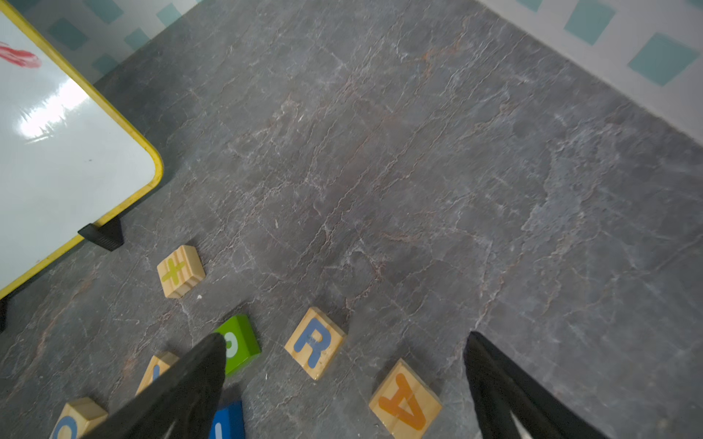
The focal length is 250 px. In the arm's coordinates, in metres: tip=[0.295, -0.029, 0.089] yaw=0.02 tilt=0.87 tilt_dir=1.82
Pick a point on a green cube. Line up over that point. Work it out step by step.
Green cube: pixel (242, 346)
Where the gripper would land: (377, 337)
Offset right in the picture: about -0.091 m
Offset up in the picture: about -0.007 m
Picture right, in the arm's axes = (cos(yaw), sin(yaw)) = (cos(0.02), sin(0.02)) = (1.000, 0.020)
Picture up, in the arm's axes = (-sin(yaw), cos(yaw)) = (-0.020, 1.000)
Move = offset right * picture right + offset up * picture up = -0.091 * (1.000, 0.020) + (-0.007) * (-0.020, 1.000) = (-0.091, -0.009) m
Goal = tip + move = (0.295, -0.029) + (-0.091, -0.009) = (0.204, -0.038) m
Length of the move = sqrt((-0.091)^2 + (-0.009)^2) = 0.091 m
Lined up before the move (within 0.02 m)? 0.091 >= 0.02, so no
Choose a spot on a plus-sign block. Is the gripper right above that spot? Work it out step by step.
Plus-sign block: pixel (181, 271)
Where the gripper would land: (377, 337)
Offset right in the picture: about -0.156 m
Offset up in the picture: about 0.043 m
Picture right, in the arm's axes = (cos(yaw), sin(yaw)) = (cos(0.02), sin(0.02)) = (1.000, 0.020)
Picture up, in the arm's axes = (-sin(yaw), cos(yaw)) = (-0.020, 1.000)
Move = offset right * picture right + offset up * picture up = -0.156 * (1.000, 0.020) + 0.043 * (-0.020, 1.000) = (-0.157, 0.040) m
Goal = tip + move = (0.295, -0.029) + (-0.157, 0.040) = (0.138, 0.011) m
Length of the move = sqrt((-0.157)^2 + 0.040^2) = 0.162 m
Lined up (within 0.02 m)? 0.162 >= 0.02, so no
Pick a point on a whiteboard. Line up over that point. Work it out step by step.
Whiteboard: pixel (77, 165)
Where the gripper would land: (377, 337)
Offset right in the picture: about -0.243 m
Offset up in the picture: about 0.122 m
Picture right, in the arm's axes = (cos(yaw), sin(yaw)) = (cos(0.02), sin(0.02)) = (1.000, 0.020)
Picture up, in the arm's axes = (-sin(yaw), cos(yaw)) = (-0.020, 1.000)
Move = offset right * picture right + offset up * picture up = -0.243 * (1.000, 0.020) + 0.122 * (-0.020, 1.000) = (-0.245, 0.117) m
Goal = tip + move = (0.295, -0.029) + (-0.245, 0.117) = (0.050, 0.088) m
Length of the move = sqrt((-0.245)^2 + 0.117^2) = 0.272 m
Lined up before the move (within 0.02 m)? 0.272 >= 0.02, so no
